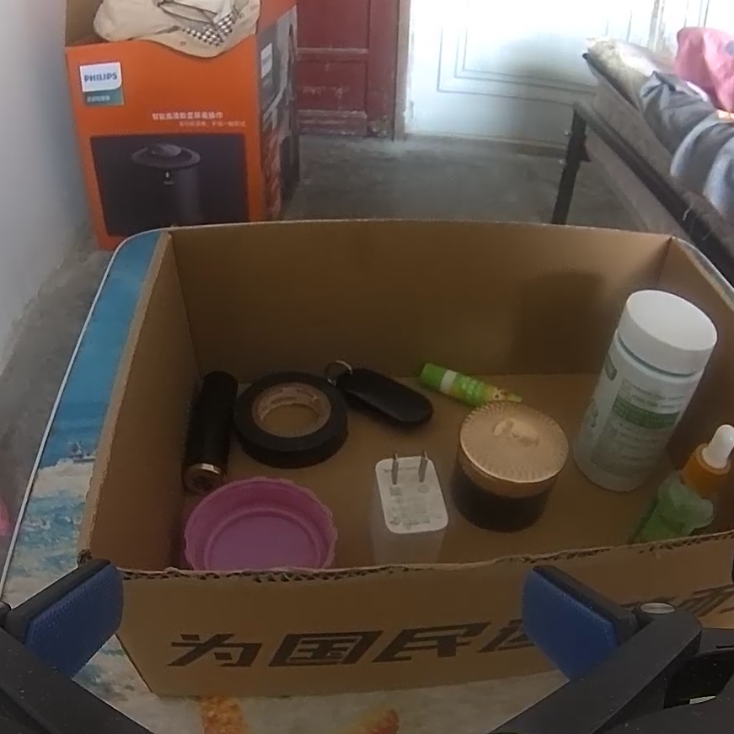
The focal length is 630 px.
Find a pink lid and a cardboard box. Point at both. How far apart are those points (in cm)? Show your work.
Pink lid: pixel (260, 523), depth ≈ 31.6 cm
Cardboard box: pixel (320, 644), depth ≈ 21.3 cm
Offset across the image ≈ 4.1 cm
Depth offset = 31.6 − 21.3 = 10.3 cm
Straight-line distance = √(offset across the image² + depth offset²) = √(4.1² + 10.3²) = 11.1 cm
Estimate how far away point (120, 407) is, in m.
0.227
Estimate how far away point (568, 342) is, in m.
0.389
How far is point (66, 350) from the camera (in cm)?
115.3
